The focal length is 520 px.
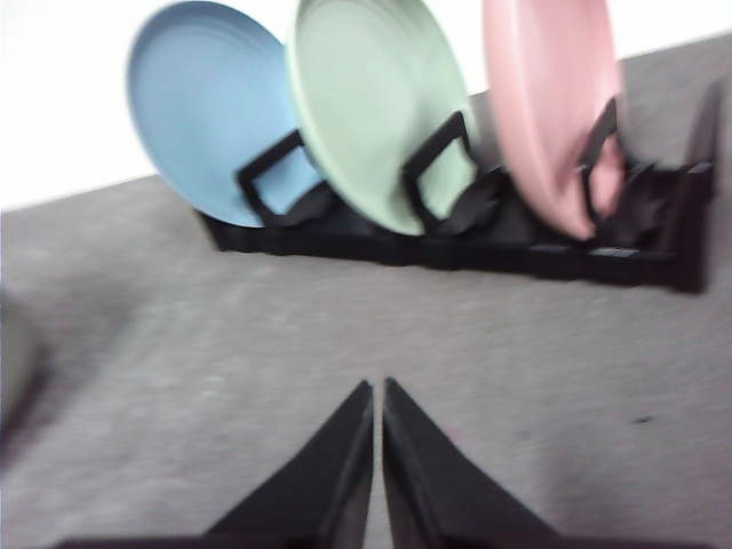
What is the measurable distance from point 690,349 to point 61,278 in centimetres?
57.7

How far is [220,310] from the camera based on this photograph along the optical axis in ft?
1.352

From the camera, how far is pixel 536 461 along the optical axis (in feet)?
0.761

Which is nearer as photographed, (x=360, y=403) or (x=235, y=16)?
(x=360, y=403)

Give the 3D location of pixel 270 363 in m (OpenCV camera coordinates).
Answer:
(-0.069, 0.059, 0.338)

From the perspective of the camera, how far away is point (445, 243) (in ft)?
1.183

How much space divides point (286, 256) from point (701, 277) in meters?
0.309

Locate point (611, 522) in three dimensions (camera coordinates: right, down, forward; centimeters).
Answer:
(9.2, 9.7, 20.3)

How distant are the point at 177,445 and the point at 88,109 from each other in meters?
0.630

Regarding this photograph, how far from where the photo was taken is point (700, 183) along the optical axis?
0.257m

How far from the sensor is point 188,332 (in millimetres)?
397

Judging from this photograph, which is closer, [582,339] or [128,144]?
[582,339]

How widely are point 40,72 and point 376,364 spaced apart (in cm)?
70.3

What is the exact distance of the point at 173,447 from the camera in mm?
296

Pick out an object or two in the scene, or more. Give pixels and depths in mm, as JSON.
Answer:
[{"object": "green plate", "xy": [378, 114], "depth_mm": 390}]

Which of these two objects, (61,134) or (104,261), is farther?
(61,134)

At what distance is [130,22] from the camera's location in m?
0.671

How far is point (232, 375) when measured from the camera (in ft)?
1.109
